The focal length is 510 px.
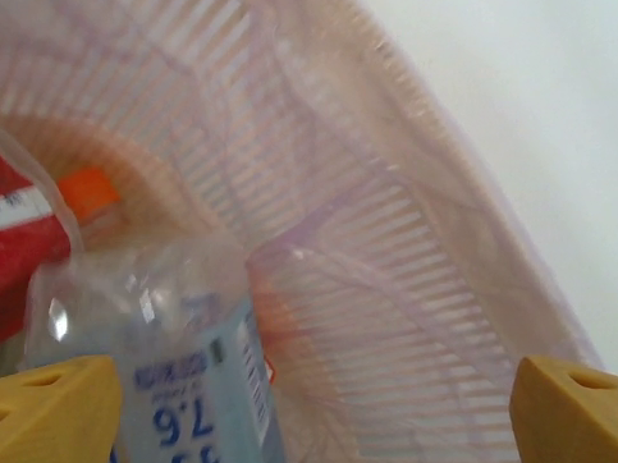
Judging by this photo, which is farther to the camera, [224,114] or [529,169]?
[529,169]

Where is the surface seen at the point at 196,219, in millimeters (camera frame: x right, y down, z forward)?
(-47, -5, 211)

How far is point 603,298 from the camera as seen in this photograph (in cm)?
33.0

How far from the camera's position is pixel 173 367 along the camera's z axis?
0.133 meters

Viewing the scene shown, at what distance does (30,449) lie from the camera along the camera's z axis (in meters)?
0.069

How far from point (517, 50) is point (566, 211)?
0.347 ft

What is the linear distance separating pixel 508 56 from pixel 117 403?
277 mm

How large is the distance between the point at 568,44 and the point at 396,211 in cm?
18.0

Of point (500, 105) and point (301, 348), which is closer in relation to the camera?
point (301, 348)

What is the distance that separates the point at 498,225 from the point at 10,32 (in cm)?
14.6

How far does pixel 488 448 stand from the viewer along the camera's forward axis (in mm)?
180

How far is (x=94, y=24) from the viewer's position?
0.135 metres

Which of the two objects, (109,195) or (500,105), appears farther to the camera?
(500,105)

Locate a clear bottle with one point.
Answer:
[169,404]

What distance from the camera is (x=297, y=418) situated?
0.238m

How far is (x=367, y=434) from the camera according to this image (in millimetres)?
216

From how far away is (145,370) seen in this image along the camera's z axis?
13.2 centimetres

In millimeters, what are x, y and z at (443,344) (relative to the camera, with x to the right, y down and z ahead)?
(48, 40, 181)
